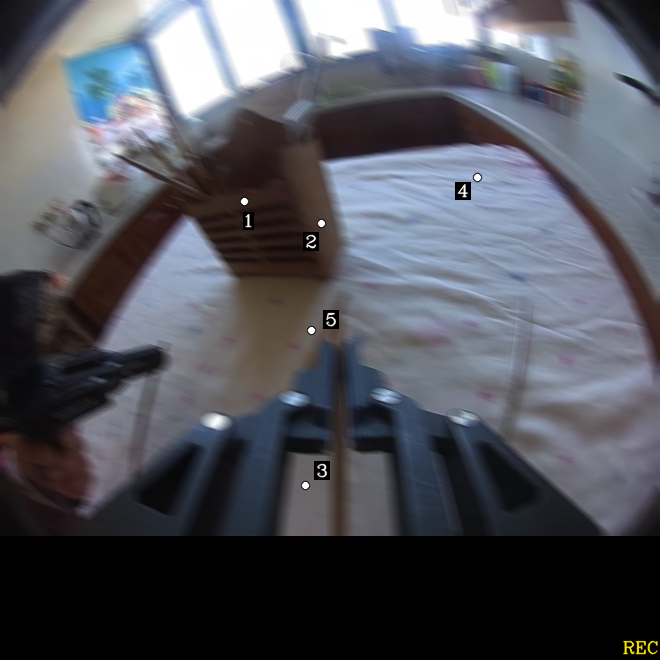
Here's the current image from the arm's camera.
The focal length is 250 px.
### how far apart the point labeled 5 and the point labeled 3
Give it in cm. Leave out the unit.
13.5

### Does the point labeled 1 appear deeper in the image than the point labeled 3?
yes

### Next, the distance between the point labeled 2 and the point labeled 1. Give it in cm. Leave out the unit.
7.6

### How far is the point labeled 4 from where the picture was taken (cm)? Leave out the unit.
33.3

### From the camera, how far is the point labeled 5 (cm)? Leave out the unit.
22.8

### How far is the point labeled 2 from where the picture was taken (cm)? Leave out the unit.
23.8

